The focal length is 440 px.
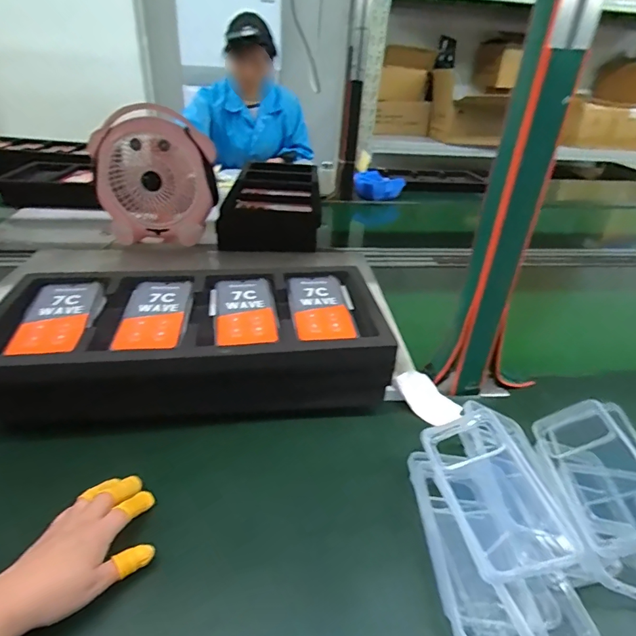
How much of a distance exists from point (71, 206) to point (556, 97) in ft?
3.801

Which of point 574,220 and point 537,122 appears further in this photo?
point 574,220

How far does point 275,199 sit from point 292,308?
511 millimetres

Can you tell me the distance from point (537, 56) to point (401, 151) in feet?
6.395

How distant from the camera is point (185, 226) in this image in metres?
0.954

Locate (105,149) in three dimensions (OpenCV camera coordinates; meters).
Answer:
(-0.420, -0.333, 0.863)

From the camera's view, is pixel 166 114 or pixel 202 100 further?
pixel 202 100

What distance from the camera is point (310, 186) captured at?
3.684ft

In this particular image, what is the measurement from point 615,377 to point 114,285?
2.523 ft

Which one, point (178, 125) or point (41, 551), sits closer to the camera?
point (41, 551)

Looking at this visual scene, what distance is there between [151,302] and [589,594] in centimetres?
57.5

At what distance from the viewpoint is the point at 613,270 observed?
101.5 centimetres

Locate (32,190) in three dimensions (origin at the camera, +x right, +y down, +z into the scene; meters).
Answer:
(-0.740, -0.331, 1.130)

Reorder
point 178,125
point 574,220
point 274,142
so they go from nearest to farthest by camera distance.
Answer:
point 178,125 → point 274,142 → point 574,220

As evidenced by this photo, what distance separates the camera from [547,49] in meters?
0.403

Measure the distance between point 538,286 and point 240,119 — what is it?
117.3 cm

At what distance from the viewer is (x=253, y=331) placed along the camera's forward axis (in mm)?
539

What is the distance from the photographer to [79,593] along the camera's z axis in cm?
35.1

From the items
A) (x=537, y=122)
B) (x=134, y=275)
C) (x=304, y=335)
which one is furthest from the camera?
(x=134, y=275)

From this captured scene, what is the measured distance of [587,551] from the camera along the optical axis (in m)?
0.406

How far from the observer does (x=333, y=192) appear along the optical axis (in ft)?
4.603

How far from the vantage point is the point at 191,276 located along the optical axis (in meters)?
0.636

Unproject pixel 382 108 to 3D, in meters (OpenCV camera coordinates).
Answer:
(0.361, -1.164, 2.440)
